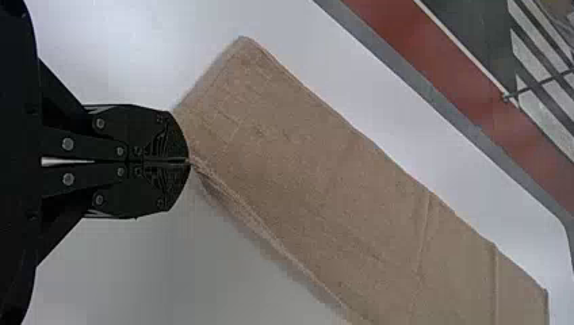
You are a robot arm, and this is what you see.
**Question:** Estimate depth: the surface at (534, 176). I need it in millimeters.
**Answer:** around 2831 millimeters

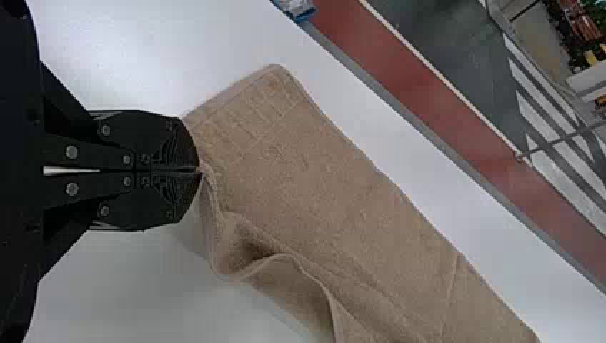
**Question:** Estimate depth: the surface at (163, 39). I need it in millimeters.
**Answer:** around 356 millimeters

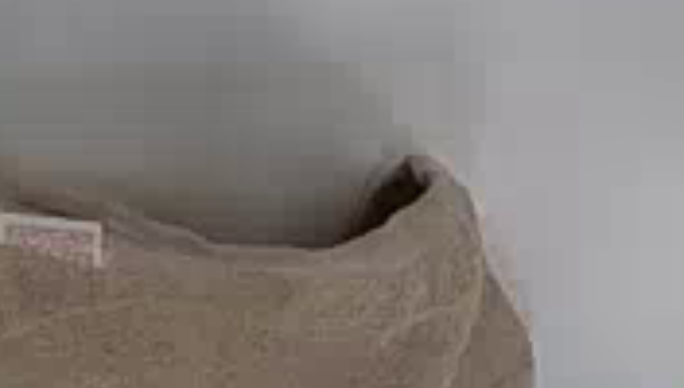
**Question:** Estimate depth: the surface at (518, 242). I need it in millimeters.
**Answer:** around 371 millimeters

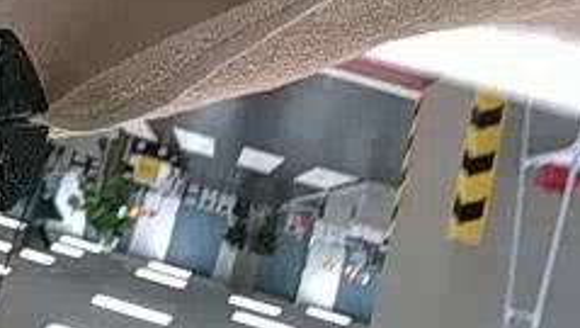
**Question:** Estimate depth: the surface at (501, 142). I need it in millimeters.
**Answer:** around 2159 millimeters

